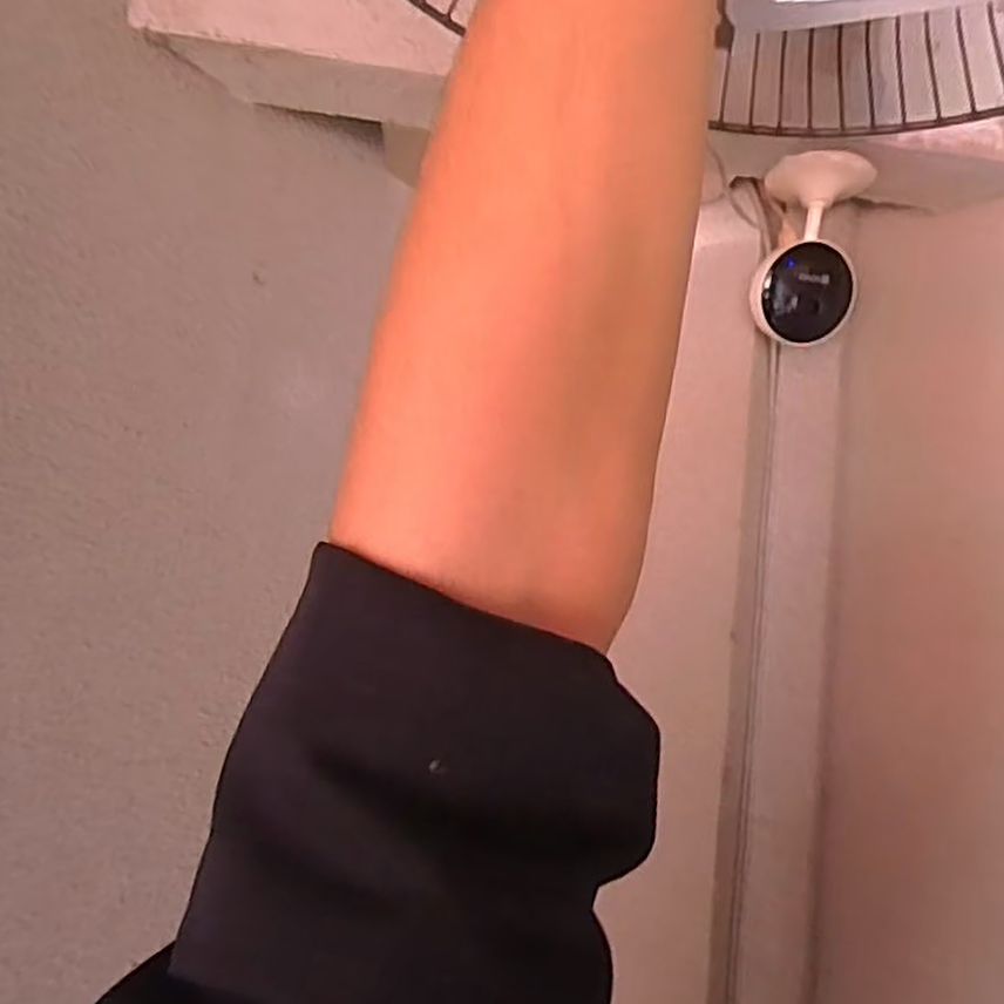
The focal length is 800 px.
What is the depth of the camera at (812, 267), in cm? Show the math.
Endpoints: (827, 150), (793, 347)
Actual size ≈ 12.6 cm
Apparent size = √((827 - 793)² + (347 - 150)²) = 200 px
Depth = focal length × actual size / apparent size = 800 × 12.6 / 200 = 50.4 cm
